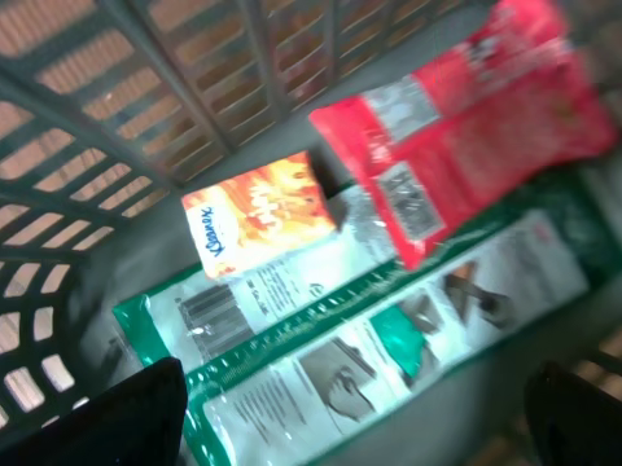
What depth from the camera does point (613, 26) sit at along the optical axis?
0.743 ft

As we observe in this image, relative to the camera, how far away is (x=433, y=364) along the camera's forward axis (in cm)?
25.3

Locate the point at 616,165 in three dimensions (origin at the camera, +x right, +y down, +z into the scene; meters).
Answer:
(0.204, -0.046, 0.260)

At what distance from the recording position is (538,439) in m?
0.085

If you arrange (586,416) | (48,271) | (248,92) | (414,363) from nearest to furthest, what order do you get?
(586,416), (248,92), (48,271), (414,363)

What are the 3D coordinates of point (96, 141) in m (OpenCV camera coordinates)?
(-0.080, -0.034, 0.166)

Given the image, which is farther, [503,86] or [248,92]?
[503,86]

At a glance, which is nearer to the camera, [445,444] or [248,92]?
[248,92]

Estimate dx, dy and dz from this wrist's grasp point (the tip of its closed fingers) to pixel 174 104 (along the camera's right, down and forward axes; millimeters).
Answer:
(-63, -86, 79)

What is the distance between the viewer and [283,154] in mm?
258

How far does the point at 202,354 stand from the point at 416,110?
185mm

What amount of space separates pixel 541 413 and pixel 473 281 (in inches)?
7.03

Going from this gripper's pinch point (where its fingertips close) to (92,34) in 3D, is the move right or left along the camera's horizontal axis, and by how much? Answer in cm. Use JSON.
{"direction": "left", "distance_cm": 6.8}

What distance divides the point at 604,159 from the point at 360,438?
24.0cm

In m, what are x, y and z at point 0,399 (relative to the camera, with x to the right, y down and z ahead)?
(-0.137, 0.074, 0.199)

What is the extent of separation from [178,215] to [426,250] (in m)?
0.146

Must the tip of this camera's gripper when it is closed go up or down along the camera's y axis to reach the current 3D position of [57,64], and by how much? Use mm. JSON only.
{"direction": "up", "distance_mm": 81}

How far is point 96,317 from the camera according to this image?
10.13 inches

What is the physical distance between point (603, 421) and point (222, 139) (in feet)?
0.671

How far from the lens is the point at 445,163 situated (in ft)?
0.756

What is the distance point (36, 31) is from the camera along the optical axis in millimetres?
111

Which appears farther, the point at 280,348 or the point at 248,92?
the point at 280,348

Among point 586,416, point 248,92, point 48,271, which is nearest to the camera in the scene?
point 586,416

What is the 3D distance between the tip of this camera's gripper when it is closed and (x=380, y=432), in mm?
185

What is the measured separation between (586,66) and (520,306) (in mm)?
158

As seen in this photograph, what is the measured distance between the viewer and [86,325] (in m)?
0.256

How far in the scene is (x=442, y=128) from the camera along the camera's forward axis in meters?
0.232
